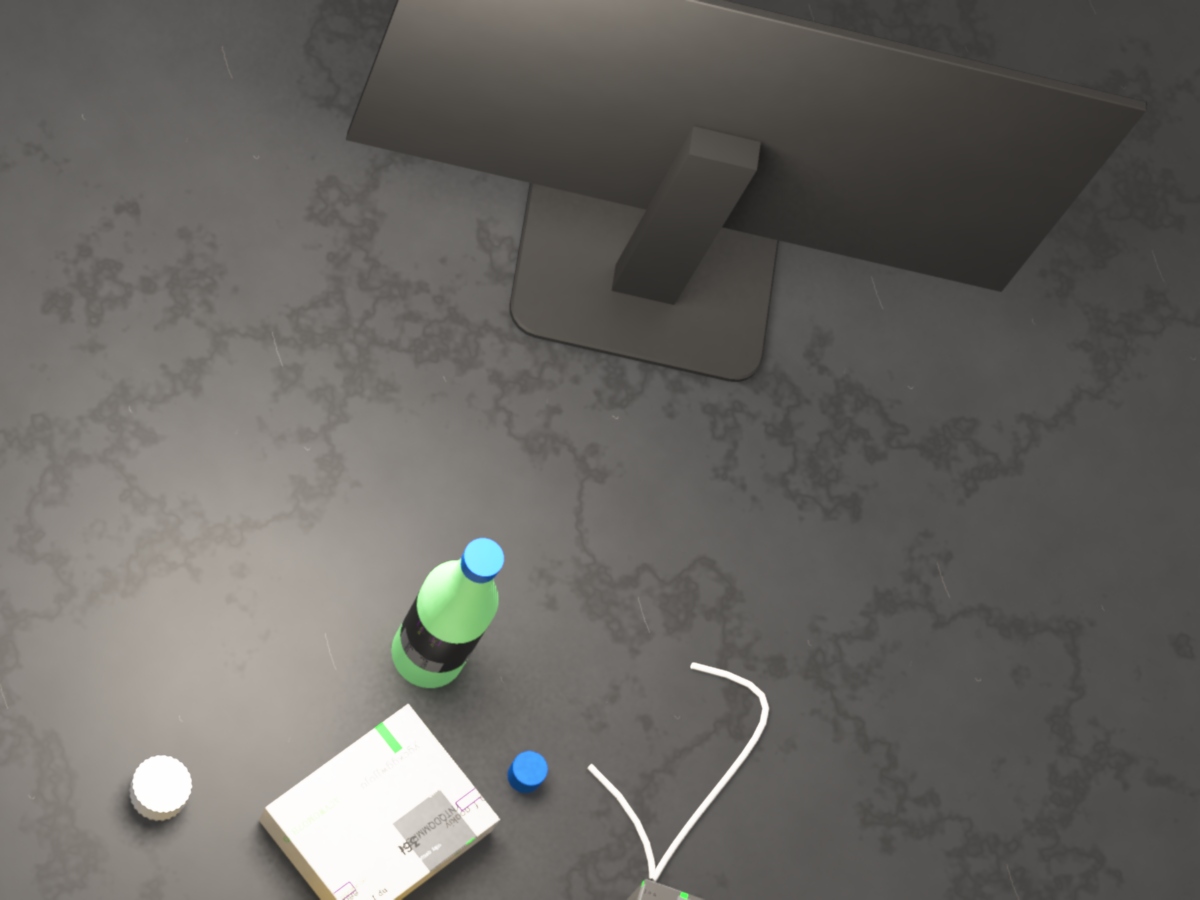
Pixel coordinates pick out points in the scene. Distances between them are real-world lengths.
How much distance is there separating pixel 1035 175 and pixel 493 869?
2.277 ft

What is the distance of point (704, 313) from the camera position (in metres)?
3.298

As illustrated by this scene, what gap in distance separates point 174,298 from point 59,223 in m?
0.113

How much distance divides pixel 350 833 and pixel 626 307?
0.533 meters

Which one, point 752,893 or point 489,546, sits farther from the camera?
point 752,893

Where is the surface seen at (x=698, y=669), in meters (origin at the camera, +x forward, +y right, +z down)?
(3.187, 0.081, 0.179)

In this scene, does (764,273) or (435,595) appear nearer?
(435,595)

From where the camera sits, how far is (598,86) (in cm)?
301.7

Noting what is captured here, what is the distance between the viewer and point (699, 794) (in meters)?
3.151

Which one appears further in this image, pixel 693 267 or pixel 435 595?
pixel 693 267

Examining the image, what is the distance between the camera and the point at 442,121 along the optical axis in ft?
10.190

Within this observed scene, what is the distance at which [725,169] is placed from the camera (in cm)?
305.6

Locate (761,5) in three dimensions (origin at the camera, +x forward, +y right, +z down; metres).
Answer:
(3.431, 0.142, -0.391)

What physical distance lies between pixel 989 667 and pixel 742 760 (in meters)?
0.236

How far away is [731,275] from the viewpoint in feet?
10.881

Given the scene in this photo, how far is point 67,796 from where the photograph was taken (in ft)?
9.953

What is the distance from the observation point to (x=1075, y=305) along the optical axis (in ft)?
11.130
